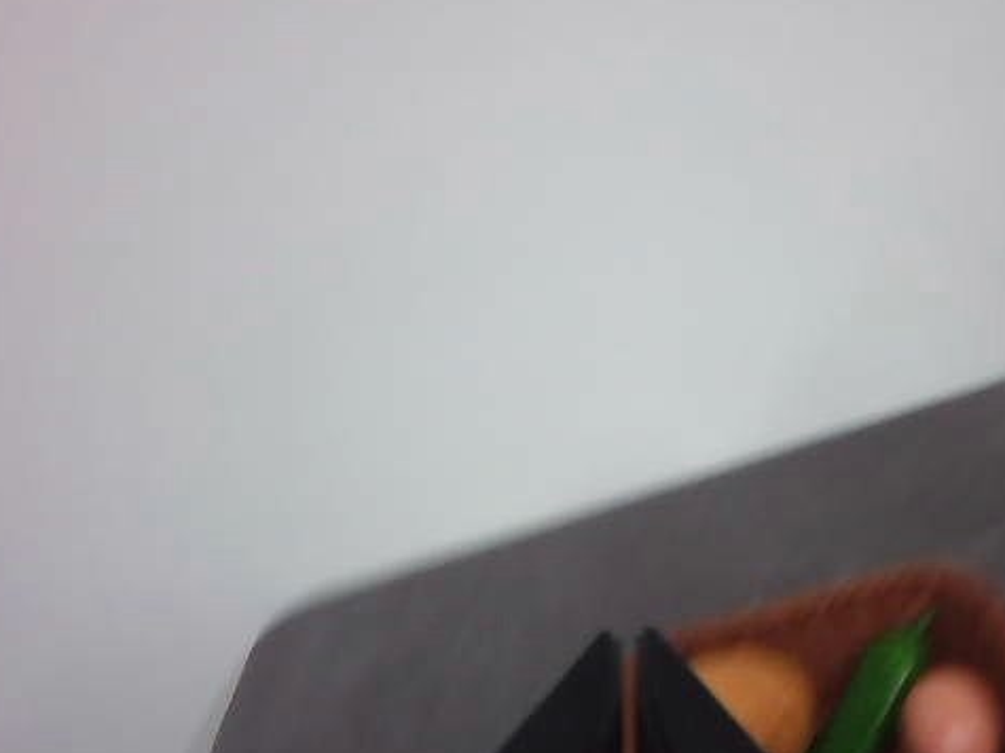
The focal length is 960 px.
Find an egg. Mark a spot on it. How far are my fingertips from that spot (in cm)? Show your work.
Where the fingertips would meet: at (637, 659), depth: about 12.3 cm
Egg: at (948, 713), depth: about 43.1 cm
Ahead = object depth - fingertip depth = 43.1 - 12.3 = 30.8 cm
Right of the fingertips: about 14.2 cm
Down from the fingertips: about 9.8 cm
Straight-line distance = sqrt(ahead^2 + right^2 + down^2) = sqrt(30.8^2 + 14.2^2 + 9.8^2) = 35.3 cm
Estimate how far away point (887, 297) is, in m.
0.763
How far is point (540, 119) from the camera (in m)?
0.671
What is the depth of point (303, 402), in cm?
71.6
